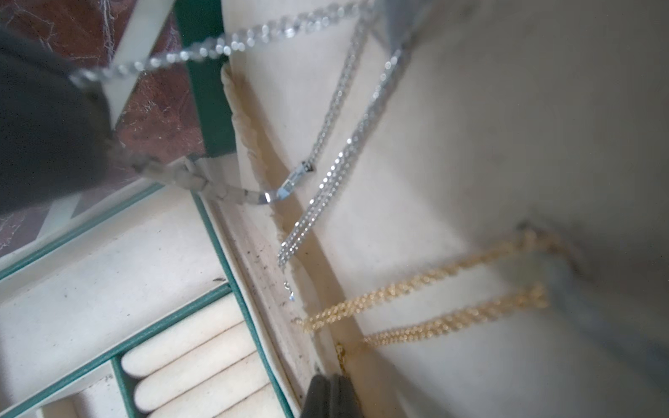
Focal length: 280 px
<question>Need depth of the spot at 48,340 from the camera. [mm] Number only.</question>
<answer>153</answer>
<question>depth from camera for the spot at 141,309
[mm] Number only.</question>
<answer>149</answer>
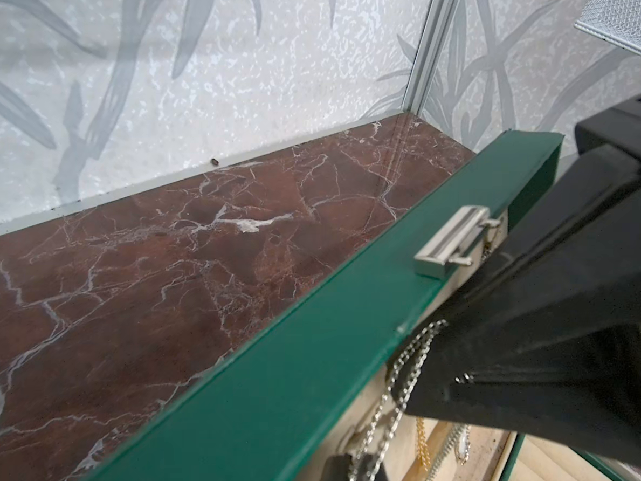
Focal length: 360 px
<question>Need depth of the spot at 424,124 from the camera. [mm] Number only.</question>
<answer>678</answer>
<question>depth from camera for the spot at 442,289
[mm] Number only.</question>
<answer>87</answer>
